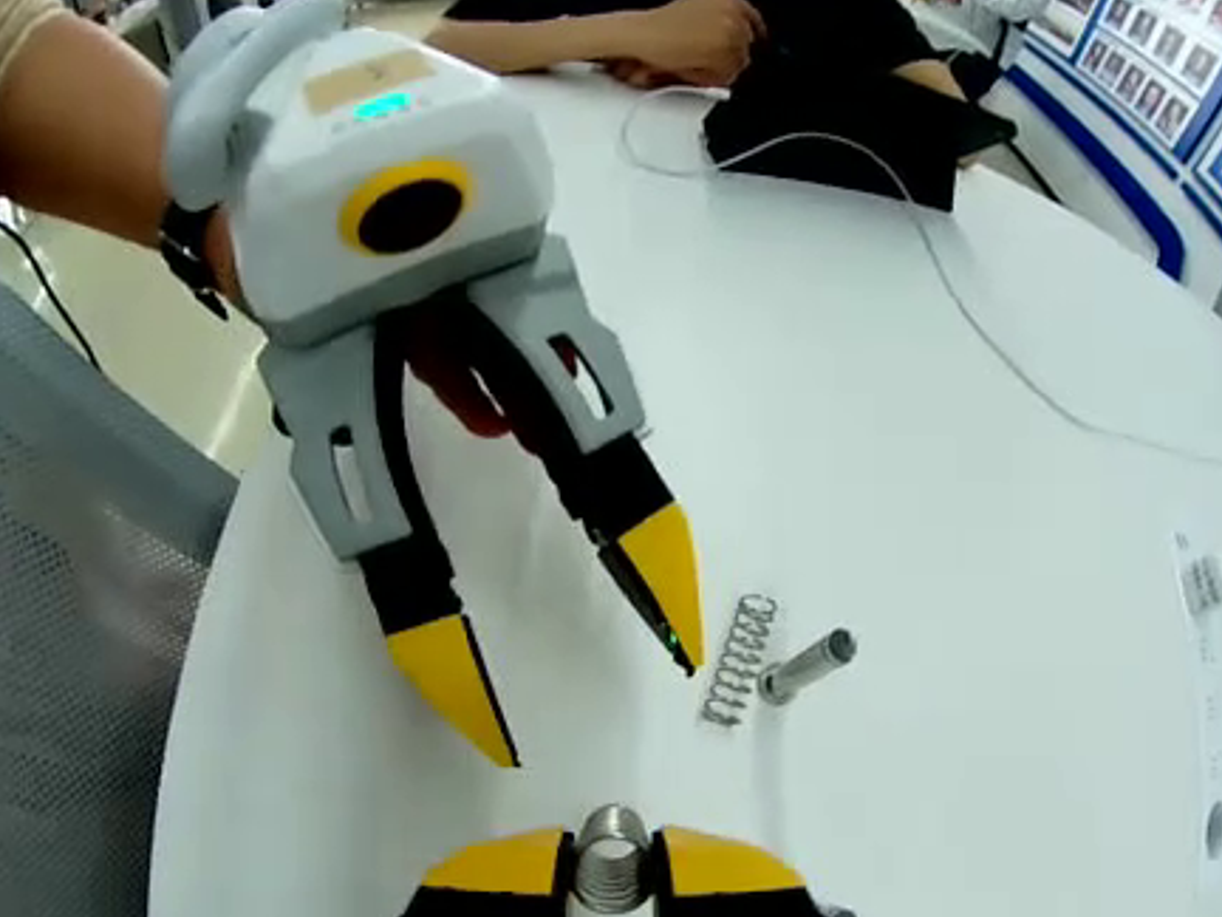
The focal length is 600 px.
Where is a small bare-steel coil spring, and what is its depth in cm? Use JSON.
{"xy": [731, 691], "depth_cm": 22.0}
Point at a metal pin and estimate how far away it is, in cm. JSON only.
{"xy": [833, 649], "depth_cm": 17.2}
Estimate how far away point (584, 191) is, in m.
0.351
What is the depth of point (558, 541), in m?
0.241
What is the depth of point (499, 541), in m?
0.238
